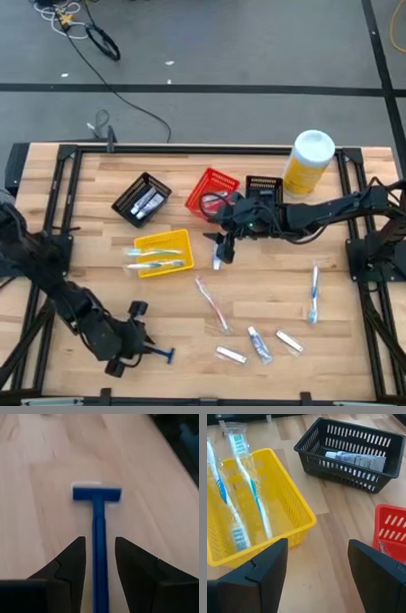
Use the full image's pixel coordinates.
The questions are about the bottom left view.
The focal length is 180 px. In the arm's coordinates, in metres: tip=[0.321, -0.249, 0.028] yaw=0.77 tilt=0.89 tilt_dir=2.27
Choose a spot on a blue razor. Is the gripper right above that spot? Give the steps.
Blue razor: at (97, 508)
Where the gripper would land: (98, 554)
Error right in the picture ≈ 0.001 m
Error up in the picture ≈ 0.035 m
Picture right, in the arm's axes = (cos(yaw), sin(yaw)) = (cos(0.77), sin(0.77)) = (0.718, 0.696)
Picture up, in the arm's axes = (-sin(yaw), cos(yaw)) = (-0.696, 0.718)
Move = error right * picture right + error up * picture up = 0.001 * (0.718, 0.696) + 0.035 * (-0.696, 0.718) = (-0.024, 0.026) m
Target = tip + move = (0.321, -0.249) + (-0.024, 0.026) = (0.297, -0.223) m
Distance to move = sqrt((-0.024)^2 + 0.026^2) = 0.035 m
Lined up (within 0.02 m)? 0.035 >= 0.02, so no
